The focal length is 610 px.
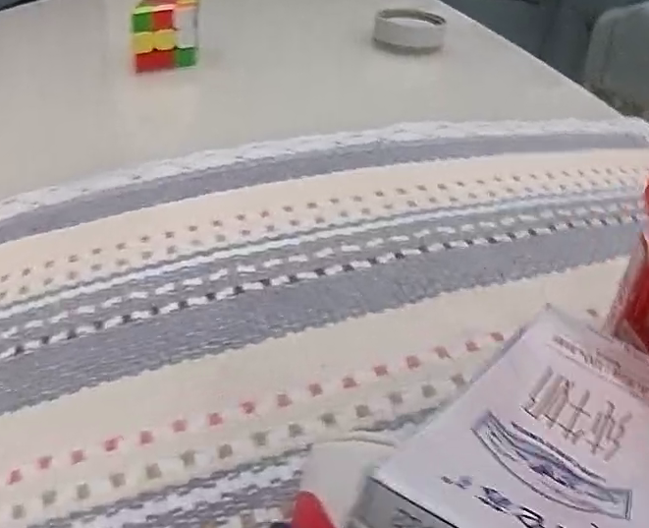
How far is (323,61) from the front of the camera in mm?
514

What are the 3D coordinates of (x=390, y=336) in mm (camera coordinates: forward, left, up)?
(238, -26, -29)

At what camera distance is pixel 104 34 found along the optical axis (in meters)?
0.598

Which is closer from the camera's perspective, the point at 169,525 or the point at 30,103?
the point at 169,525

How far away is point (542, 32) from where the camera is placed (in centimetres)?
123.3

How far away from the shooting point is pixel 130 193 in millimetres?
331

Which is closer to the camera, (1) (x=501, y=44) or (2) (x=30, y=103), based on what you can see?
(2) (x=30, y=103)

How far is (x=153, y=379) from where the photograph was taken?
0.221m

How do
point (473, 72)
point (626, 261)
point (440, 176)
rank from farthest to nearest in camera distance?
point (473, 72) → point (440, 176) → point (626, 261)

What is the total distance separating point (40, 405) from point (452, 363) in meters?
0.161

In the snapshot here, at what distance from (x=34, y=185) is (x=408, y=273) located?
24.1 centimetres

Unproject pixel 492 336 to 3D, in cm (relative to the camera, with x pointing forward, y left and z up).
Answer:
(23.7, -6.8, -2.9)

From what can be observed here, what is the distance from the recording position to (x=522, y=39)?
123.8cm

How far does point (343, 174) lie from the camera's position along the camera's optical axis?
34.7 centimetres

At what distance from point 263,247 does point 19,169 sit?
202mm

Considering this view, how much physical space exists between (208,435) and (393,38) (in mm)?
446

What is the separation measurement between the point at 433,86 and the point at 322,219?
224 millimetres

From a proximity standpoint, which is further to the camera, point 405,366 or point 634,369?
point 405,366

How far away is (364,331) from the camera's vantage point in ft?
0.793

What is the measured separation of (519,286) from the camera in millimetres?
265

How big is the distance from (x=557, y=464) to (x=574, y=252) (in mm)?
201

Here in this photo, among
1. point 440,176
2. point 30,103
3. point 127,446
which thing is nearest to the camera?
point 127,446

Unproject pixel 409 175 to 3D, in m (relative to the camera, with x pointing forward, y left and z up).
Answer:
(0.348, -0.048, 0.051)
